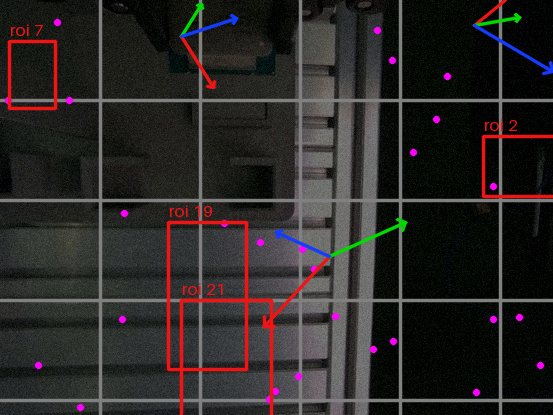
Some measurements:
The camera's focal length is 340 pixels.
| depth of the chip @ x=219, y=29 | 11.5 cm |
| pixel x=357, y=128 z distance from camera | 27.2 cm |
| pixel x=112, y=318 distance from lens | 26.6 cm |
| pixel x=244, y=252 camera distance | 27.0 cm |
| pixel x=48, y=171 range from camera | 24.2 cm |
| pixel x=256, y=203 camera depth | 26.1 cm |
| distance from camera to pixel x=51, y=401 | 26.6 cm |
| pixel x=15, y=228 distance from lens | 25.5 cm |
